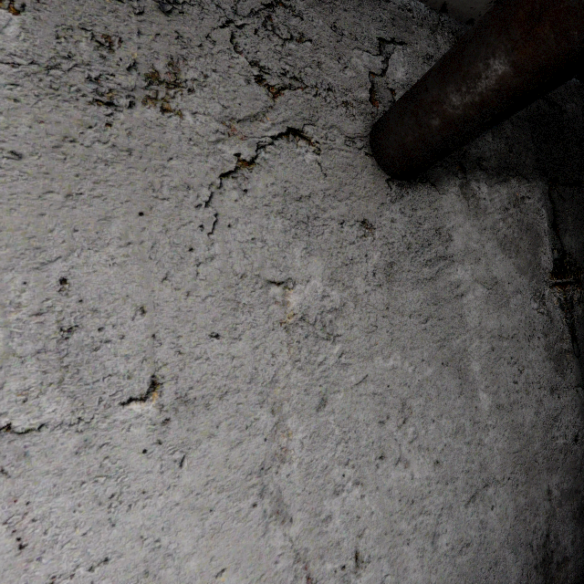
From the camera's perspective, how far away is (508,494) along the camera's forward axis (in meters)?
2.57

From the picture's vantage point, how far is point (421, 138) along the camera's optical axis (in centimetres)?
210

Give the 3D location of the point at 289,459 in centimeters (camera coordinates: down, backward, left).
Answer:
(104, -181, 1)

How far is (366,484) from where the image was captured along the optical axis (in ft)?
6.58

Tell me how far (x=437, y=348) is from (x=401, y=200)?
1.30 meters

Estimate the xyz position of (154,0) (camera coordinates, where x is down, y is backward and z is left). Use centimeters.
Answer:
(-186, -186, 88)

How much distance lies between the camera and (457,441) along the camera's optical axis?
2.41 meters

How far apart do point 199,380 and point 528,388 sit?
3.16 metres

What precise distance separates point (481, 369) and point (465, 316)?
50 centimetres

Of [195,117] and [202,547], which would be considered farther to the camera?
[195,117]

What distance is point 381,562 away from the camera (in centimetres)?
197

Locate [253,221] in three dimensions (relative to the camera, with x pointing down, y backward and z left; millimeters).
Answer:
(-468, -1932, 257)

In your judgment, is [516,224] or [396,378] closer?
[396,378]

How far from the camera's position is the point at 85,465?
1398 mm

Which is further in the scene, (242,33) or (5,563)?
(242,33)

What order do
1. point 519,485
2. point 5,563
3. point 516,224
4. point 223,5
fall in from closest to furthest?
point 5,563, point 223,5, point 519,485, point 516,224

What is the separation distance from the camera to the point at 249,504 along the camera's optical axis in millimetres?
1678

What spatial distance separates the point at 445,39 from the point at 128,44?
323 cm

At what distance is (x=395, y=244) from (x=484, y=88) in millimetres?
1106

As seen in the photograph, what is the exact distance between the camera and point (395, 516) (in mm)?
2064

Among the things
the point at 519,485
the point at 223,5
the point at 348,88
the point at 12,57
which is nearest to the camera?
the point at 12,57

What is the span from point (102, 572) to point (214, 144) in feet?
7.76

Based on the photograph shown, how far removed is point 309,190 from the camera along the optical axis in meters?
2.15
